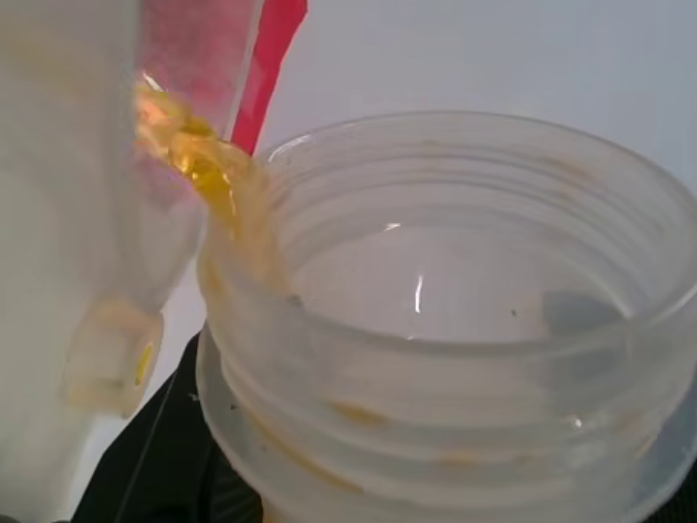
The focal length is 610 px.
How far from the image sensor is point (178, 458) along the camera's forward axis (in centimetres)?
6.4

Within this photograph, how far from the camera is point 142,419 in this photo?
0.068m

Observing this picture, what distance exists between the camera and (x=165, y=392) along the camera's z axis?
0.070 meters

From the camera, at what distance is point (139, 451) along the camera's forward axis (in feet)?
0.213

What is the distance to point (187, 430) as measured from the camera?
0.219 feet

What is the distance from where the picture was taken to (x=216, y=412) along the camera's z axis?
70 millimetres

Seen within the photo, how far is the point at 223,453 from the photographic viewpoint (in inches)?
2.61
